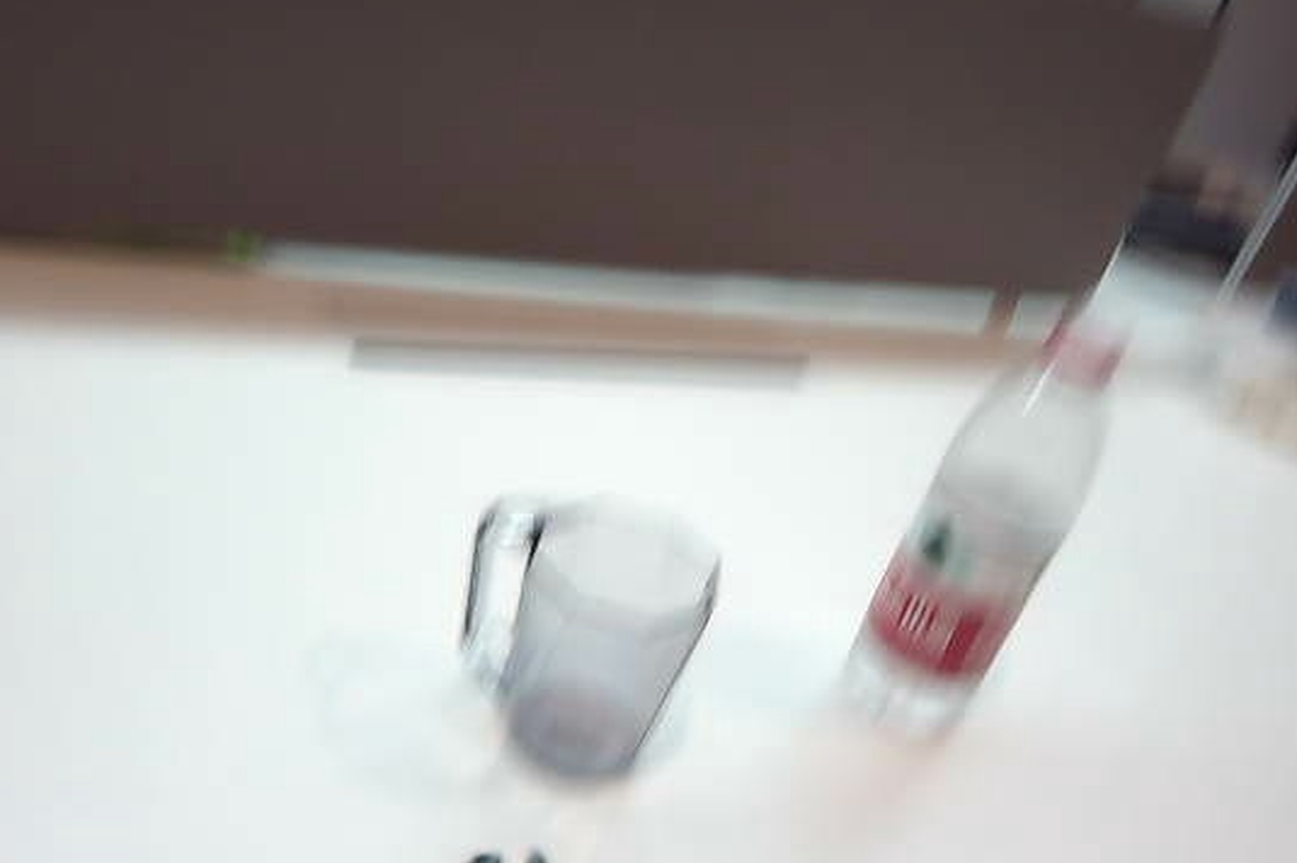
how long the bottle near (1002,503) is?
22.1 centimeters
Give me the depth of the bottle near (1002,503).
48.8 centimeters
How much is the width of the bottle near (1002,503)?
6.0 centimeters
